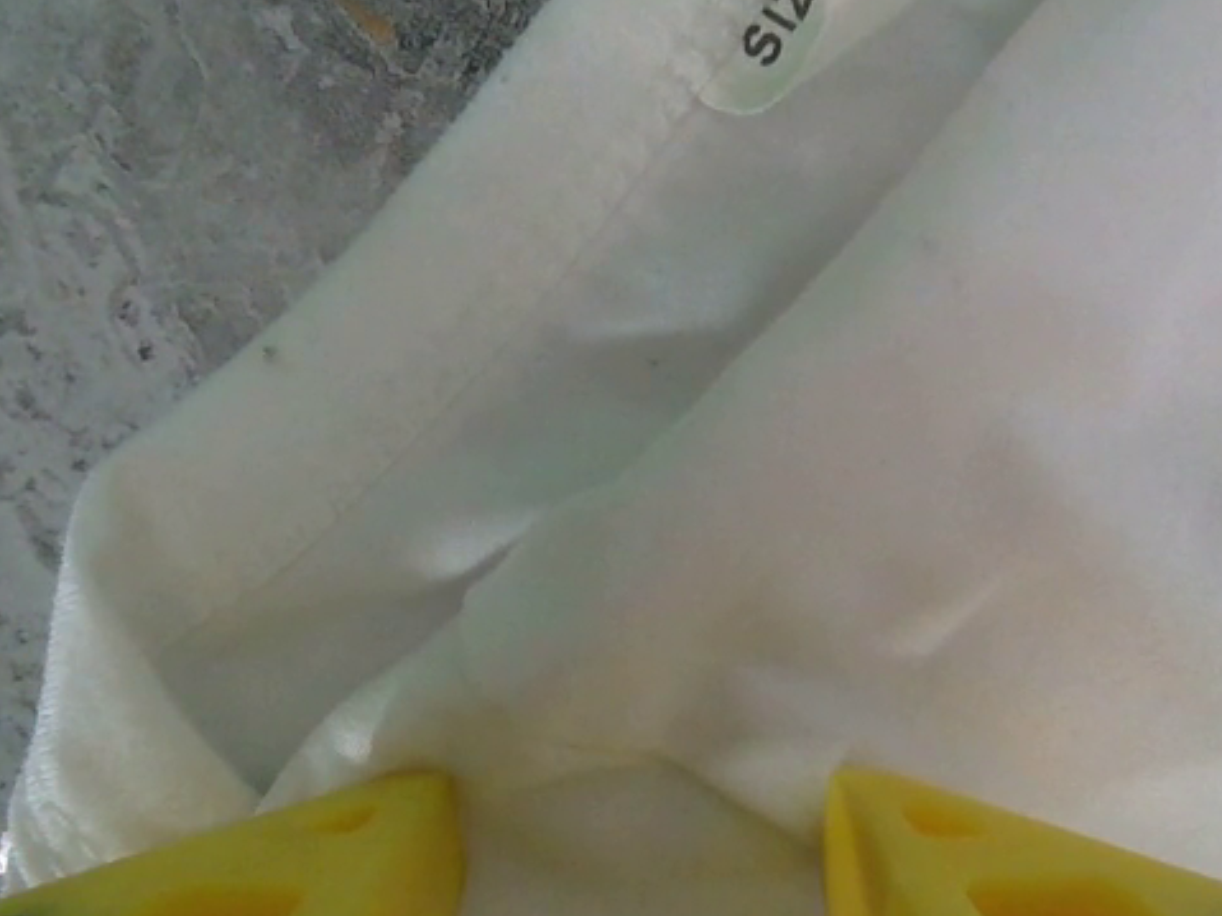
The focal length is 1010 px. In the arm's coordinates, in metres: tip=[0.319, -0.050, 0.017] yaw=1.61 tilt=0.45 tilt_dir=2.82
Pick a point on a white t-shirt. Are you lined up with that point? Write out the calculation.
White t-shirt: at (1021, 345)
Where the gripper would land: (634, 823)
Gap right in the picture: about 0.037 m
Gap up in the picture: about 0.046 m
Picture right, in the arm's axes = (cos(yaw), sin(yaw)) = (cos(1.61), sin(1.61)) = (-0.039, 0.999)
Picture up, in the arm's axes = (-sin(yaw), cos(yaw)) = (-0.999, -0.039)
Move = gap right * picture right + gap up * picture up = 0.037 * (-0.039, 0.999) + 0.046 * (-0.999, -0.039) = (-0.047, 0.035) m
Goal = tip + move = (0.319, -0.050) + (-0.047, 0.035) = (0.272, -0.015) m
Distance to move = sqrt((-0.047)^2 + 0.035^2) = 0.059 m
Lined up (within 0.02 m)? 0.059 >= 0.02, so no
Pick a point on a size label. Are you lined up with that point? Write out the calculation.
Size label: at (776, 8)
Where the gripper would land: (634, 823)
Gap right in the picture: about 0.013 m
Gap up in the picture: about 0.076 m
Picture right, in the arm's axes = (cos(yaw), sin(yaw)) = (cos(1.61), sin(1.61)) = (-0.039, 0.999)
Picture up, in the arm's axes = (-sin(yaw), cos(yaw)) = (-0.999, -0.039)
Move = gap right * picture right + gap up * picture up = 0.013 * (-0.039, 0.999) + 0.076 * (-0.999, -0.039) = (-0.076, 0.010) m
Goal = tip + move = (0.319, -0.050) + (-0.076, 0.010) = (0.243, -0.040) m
Distance to move = sqrt((-0.076)^2 + 0.010^2) = 0.077 m
Lined up (within 0.02 m)? 0.077 >= 0.02, so no
